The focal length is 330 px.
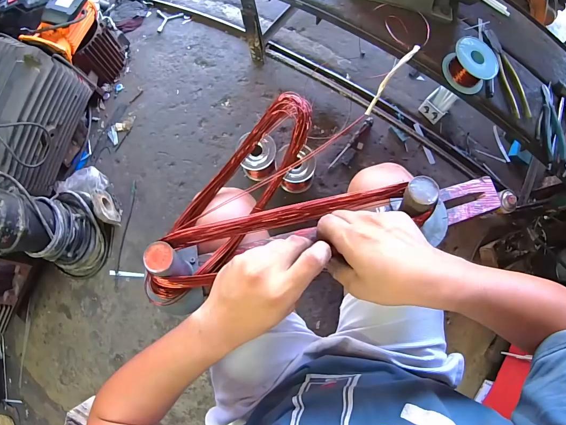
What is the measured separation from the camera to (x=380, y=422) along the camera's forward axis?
11.92 inches

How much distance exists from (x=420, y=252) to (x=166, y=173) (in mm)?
825

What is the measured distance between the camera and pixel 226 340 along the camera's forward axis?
305mm

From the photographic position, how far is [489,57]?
1.661 ft

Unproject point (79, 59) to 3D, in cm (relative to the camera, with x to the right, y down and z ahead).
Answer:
(-63.1, -46.6, 79.2)

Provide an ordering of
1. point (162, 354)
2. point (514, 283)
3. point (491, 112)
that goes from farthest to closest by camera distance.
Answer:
1. point (491, 112)
2. point (162, 354)
3. point (514, 283)

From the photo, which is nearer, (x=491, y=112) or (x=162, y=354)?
(x=162, y=354)

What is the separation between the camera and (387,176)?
45.2 cm

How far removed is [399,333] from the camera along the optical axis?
417 mm

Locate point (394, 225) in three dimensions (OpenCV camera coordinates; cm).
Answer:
(10.7, 1.3, 30.6)

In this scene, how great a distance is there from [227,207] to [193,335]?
174mm

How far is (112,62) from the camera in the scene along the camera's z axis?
932 mm

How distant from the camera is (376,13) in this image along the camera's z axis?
0.60 meters

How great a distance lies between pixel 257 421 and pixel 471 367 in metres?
0.81

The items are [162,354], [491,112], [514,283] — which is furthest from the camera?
[491,112]

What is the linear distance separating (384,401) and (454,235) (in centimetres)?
70.6

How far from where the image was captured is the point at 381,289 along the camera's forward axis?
281 millimetres

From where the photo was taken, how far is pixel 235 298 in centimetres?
29.8

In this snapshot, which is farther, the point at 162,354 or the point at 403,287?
the point at 162,354

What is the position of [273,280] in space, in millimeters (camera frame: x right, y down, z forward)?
(-8, 60, 288)

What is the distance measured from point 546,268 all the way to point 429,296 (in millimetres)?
1029

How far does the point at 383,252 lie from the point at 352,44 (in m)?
0.93
